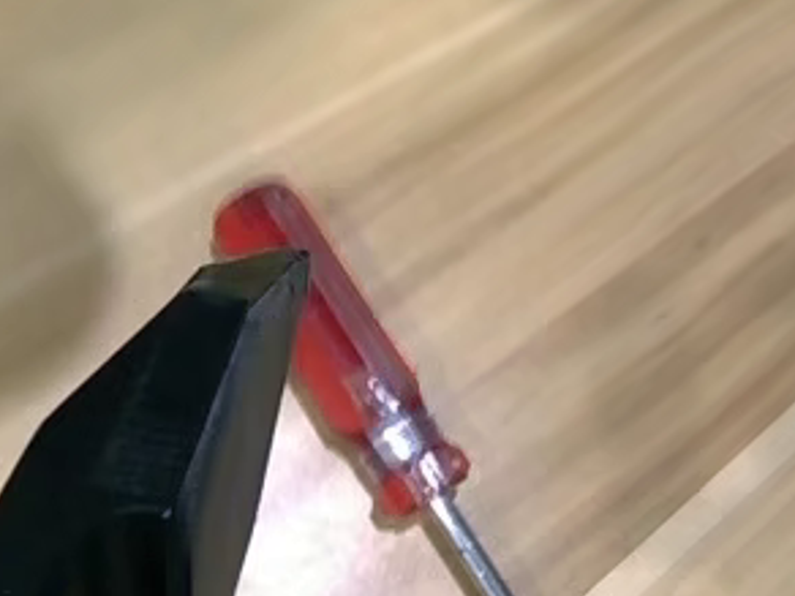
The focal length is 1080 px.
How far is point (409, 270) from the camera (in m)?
0.269
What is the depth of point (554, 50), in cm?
30.5
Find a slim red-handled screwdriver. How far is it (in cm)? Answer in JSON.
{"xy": [363, 385], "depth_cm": 24.4}
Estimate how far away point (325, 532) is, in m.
0.239
